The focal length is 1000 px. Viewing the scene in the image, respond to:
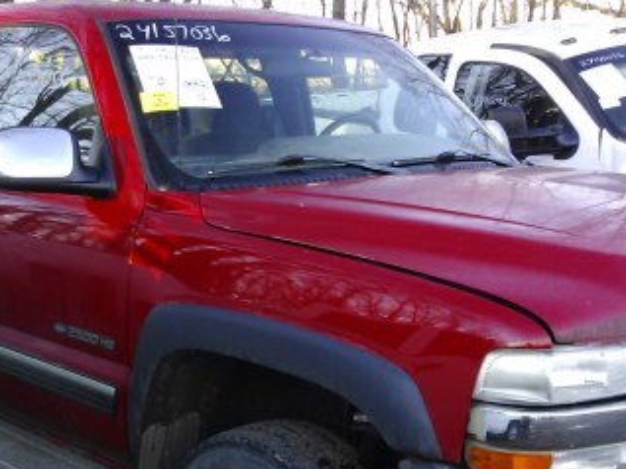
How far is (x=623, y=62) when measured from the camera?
6.70 m

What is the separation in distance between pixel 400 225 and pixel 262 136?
93 centimetres

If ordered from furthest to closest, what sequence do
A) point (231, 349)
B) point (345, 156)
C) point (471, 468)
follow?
point (345, 156)
point (231, 349)
point (471, 468)

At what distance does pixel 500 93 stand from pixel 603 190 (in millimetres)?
3944

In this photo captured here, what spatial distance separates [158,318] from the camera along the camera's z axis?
2.78 metres

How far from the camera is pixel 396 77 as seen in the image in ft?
12.9

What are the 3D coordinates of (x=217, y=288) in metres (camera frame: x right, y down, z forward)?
(-0.25, 0.14, 2.65)

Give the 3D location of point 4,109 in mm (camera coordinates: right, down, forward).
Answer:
(-1114, -449, 3635)

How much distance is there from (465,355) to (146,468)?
1261 millimetres

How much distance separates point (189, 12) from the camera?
3.53 m

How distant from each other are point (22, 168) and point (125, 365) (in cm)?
65

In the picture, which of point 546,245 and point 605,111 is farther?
point 605,111

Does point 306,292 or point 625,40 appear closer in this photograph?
point 306,292

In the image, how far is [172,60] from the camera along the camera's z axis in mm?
3251

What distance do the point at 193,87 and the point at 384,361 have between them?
134cm

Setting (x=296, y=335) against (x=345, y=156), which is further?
(x=345, y=156)

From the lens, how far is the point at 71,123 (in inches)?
131

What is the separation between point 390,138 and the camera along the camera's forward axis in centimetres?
357

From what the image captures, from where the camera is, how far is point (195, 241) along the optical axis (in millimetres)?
2747

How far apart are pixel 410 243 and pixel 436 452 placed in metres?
0.52

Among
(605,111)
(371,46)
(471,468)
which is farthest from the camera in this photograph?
(605,111)

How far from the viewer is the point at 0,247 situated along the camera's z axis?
11.1 feet

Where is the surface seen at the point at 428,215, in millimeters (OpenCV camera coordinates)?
(290, -45, 2550)
